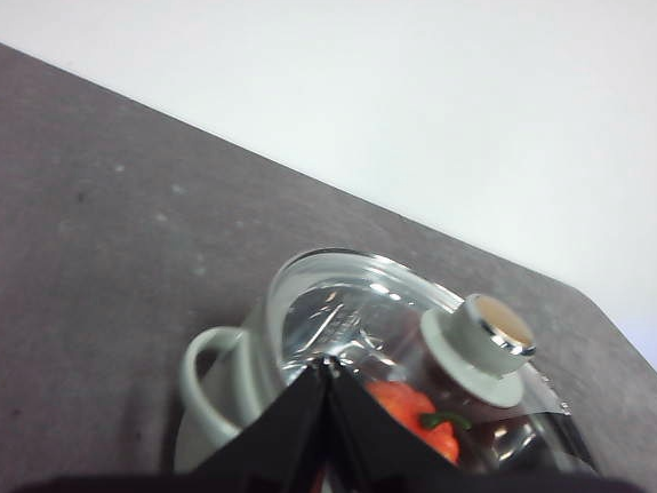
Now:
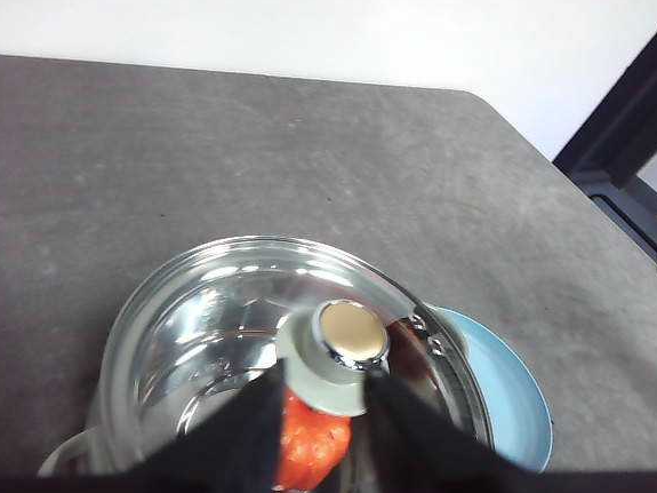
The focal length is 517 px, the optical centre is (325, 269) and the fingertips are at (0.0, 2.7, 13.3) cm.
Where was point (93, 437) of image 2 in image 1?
[244, 339]
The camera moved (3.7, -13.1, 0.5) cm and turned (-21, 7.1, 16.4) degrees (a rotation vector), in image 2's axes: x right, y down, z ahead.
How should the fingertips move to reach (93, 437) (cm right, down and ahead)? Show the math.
Match in image 1: (244, 339)
Lens distortion: small
With the camera's turn undone = (244, 339) rotated by (21, -7.1, -16.4) degrees = (172, 179)
Shift in y = 179 - 437 = -258 px
Pixels from centre = 179 - 269 = -90 px
Depth = (focal length * move down - pixels from centre * move ahead) / shift = (517 * (-13.1) - (-90) * 0.5) / (-258) = (-6772.7 - (-45)) / (-258) = -6727.7 / (-258) = 26.1 cm
Right of the camera = (x - centre x) * depth / focal length = (93 - 325) * 26.1 / 517 = -11.7 cm
Down from the camera = (y - centre y) * depth / focal length = (437 - 269) * 26.1 / 517 = 8.5 cm
Offset = (right, down, depth) - fingertips = (-11.7, 8.5, 26.1) - (0.0, 2.7, 13.3) = (-11.7, 5.8, 12.8) cm
Would the fingertips close on that exact spot? no
